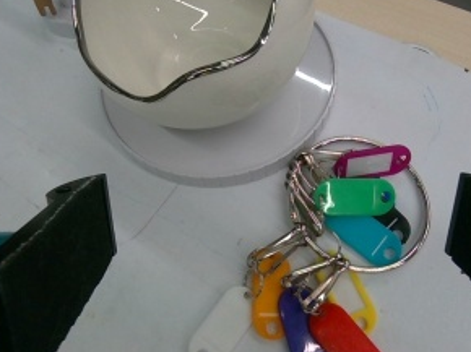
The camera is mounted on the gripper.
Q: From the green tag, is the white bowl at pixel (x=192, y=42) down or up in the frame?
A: Up
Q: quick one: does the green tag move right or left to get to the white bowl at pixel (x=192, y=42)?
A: Left
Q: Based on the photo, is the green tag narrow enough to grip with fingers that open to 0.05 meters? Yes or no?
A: Yes
